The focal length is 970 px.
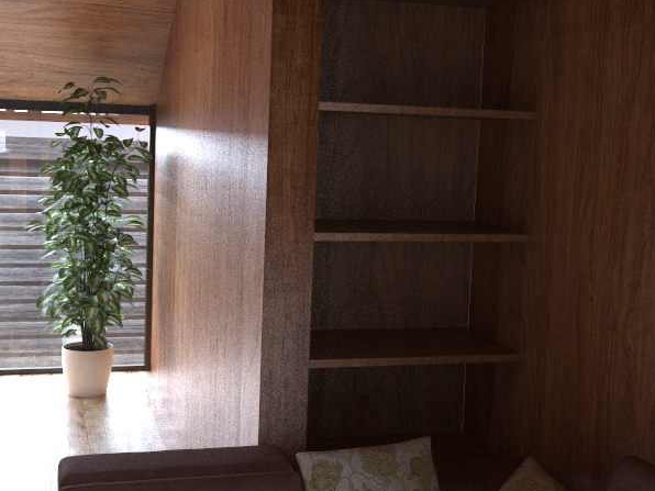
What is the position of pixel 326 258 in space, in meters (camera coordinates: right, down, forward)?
(0.00, 0.04, 3.29)

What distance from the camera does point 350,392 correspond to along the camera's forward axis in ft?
11.1

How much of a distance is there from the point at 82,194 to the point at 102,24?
87 centimetres

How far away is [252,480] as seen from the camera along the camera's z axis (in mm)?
2541

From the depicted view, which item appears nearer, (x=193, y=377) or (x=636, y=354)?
(x=636, y=354)

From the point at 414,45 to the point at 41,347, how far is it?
129 inches

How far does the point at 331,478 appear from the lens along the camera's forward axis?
2569 millimetres

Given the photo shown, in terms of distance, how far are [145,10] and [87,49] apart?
450 mm

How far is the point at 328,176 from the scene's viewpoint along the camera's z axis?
3256 millimetres

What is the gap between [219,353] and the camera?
3.51 m

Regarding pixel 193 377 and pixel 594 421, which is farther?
pixel 193 377

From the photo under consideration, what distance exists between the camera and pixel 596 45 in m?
2.66

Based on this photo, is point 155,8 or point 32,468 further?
point 155,8

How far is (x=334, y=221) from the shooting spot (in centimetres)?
320

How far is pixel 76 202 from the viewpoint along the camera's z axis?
515cm

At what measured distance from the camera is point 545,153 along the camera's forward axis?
293cm

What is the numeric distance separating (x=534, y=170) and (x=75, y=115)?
329 cm

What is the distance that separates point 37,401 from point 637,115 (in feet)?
11.9

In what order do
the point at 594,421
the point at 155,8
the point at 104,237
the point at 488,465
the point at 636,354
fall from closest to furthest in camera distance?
the point at 636,354
the point at 594,421
the point at 488,465
the point at 155,8
the point at 104,237

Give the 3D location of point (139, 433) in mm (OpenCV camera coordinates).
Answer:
(-889, 886, 4613)

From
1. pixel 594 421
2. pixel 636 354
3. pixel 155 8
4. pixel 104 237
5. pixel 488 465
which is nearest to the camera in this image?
pixel 636 354

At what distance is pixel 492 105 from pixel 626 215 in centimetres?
88

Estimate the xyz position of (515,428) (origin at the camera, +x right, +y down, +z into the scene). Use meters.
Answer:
(0.60, 0.58, 3.11)
